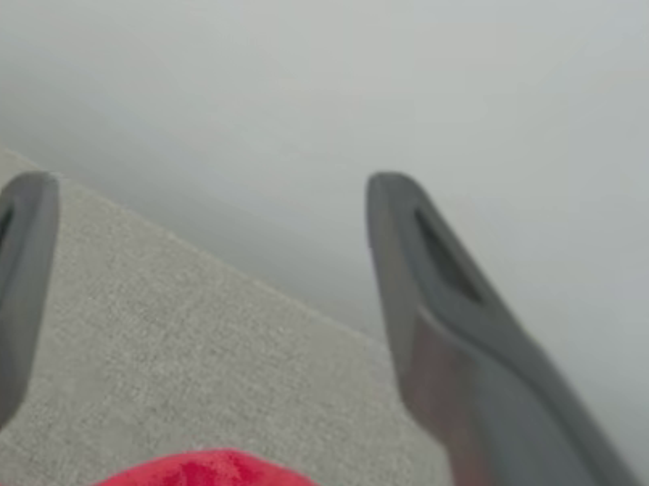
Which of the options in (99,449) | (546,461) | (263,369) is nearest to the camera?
(546,461)

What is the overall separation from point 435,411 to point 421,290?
13 millimetres

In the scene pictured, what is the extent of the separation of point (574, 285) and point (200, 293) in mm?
206

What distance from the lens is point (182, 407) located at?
0.942 feet

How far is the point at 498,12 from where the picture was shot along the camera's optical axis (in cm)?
35.7

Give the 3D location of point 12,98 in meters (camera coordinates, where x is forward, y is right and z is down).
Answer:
(0.470, -0.196, -0.090)

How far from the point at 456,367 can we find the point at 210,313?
0.814 feet

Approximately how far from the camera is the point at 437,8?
0.36m

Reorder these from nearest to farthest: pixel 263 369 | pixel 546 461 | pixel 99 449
pixel 546 461
pixel 99 449
pixel 263 369

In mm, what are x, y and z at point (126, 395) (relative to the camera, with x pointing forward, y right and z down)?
(282, -71, 55)

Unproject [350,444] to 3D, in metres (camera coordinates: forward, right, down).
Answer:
(0.302, 0.008, 0.073)

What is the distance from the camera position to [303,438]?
0.973ft

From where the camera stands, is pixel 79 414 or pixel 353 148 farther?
pixel 353 148

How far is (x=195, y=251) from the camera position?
0.35 m

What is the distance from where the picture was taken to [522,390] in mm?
80

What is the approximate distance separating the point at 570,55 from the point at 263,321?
17.9cm

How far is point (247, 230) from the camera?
479 mm

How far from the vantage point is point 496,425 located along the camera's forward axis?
0.08m

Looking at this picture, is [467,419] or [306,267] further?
[306,267]

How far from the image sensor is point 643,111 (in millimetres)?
367

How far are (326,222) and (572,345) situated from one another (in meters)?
0.15

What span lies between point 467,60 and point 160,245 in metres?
0.17

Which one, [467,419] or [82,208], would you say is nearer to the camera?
[467,419]
